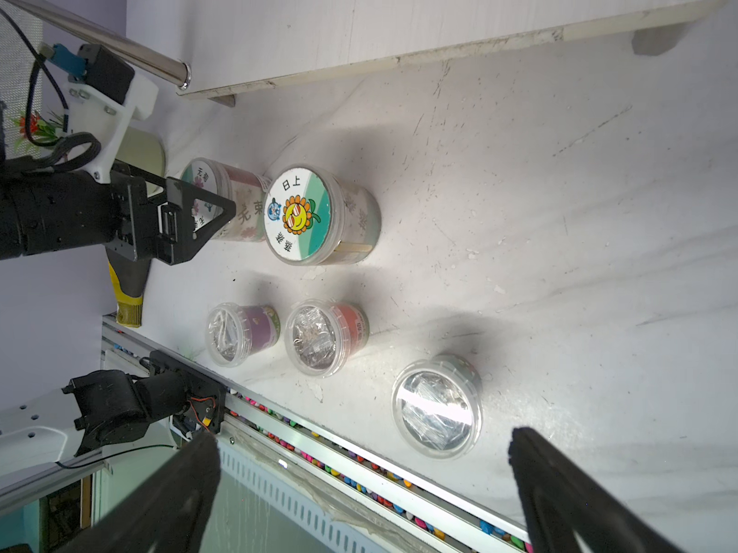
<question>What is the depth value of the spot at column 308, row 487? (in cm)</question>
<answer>Approximately 38.8 centimetres.</answer>
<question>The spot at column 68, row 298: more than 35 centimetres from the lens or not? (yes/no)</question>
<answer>Yes.</answer>
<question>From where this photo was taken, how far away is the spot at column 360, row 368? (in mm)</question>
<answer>Approximately 344 millimetres.</answer>
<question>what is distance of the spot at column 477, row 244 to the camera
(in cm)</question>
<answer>Approximately 28.0 centimetres.</answer>
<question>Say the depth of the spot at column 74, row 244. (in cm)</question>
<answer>Approximately 23.3 centimetres.</answer>
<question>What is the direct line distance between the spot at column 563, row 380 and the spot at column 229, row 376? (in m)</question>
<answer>Approximately 0.417 metres.</answer>
